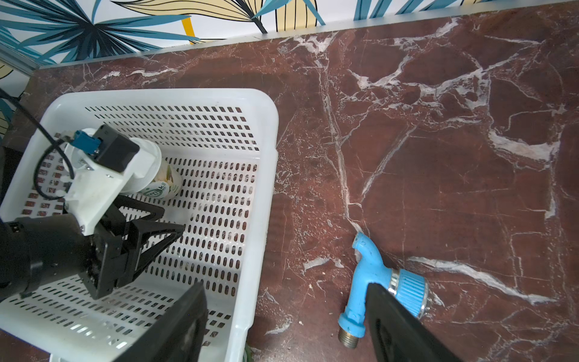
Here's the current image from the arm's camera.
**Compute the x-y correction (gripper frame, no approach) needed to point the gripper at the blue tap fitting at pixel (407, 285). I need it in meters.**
It's 0.120 m right and 0.090 m down in the gripper's frame.

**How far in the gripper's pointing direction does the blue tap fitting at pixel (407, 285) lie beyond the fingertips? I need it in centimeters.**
About 7.3 cm, forward only.

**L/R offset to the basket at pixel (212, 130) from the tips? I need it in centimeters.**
Probably 10.2 cm left.

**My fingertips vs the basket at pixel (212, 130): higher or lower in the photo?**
In the photo, the fingertips appear lower than the basket at pixel (212, 130).

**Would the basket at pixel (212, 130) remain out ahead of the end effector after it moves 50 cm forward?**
No.

